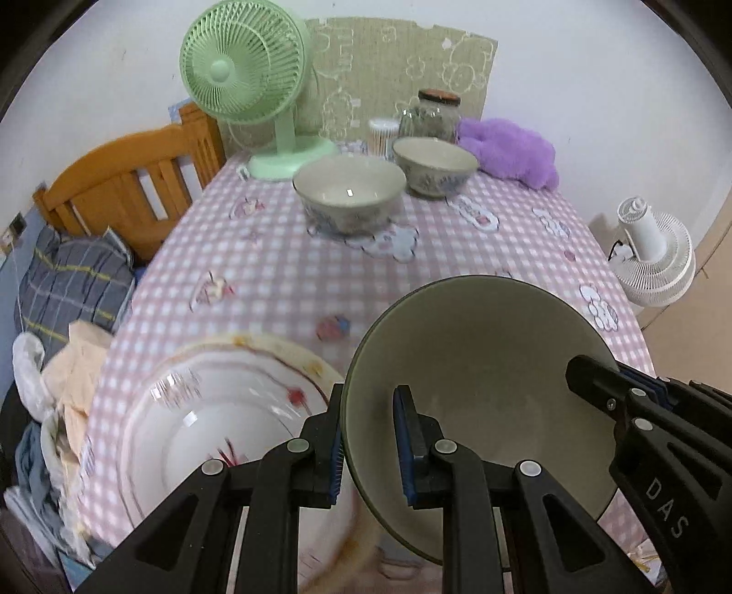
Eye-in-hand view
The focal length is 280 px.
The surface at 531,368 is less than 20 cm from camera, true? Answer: Yes.
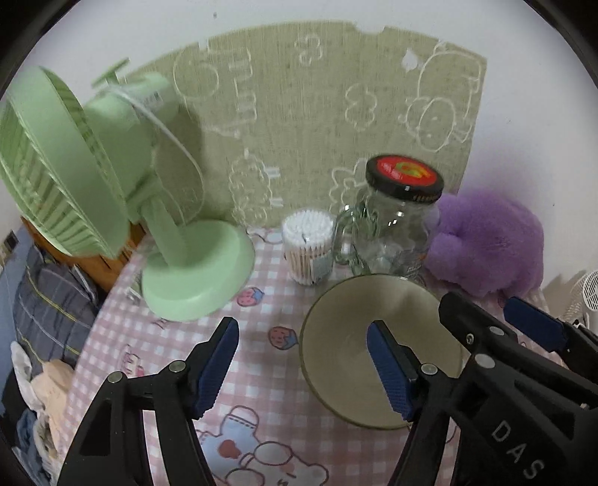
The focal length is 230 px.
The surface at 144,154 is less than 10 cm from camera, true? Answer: No.
